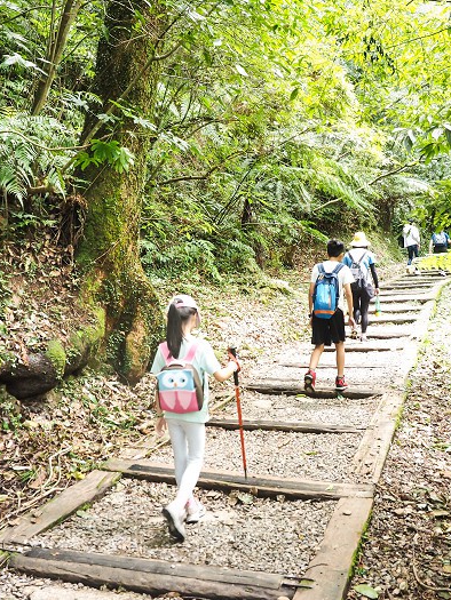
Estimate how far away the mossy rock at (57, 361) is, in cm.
519.9
